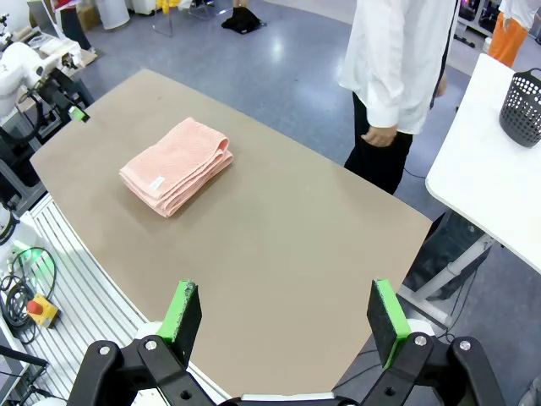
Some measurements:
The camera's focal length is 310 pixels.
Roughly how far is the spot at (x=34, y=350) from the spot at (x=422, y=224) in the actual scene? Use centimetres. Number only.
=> 116.3
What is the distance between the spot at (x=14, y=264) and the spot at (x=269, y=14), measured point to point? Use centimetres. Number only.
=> 361.3
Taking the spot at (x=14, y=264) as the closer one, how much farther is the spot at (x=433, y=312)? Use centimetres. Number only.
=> 63.1
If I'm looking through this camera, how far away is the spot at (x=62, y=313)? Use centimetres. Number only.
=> 71.3
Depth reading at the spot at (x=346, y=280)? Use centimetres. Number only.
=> 62.6
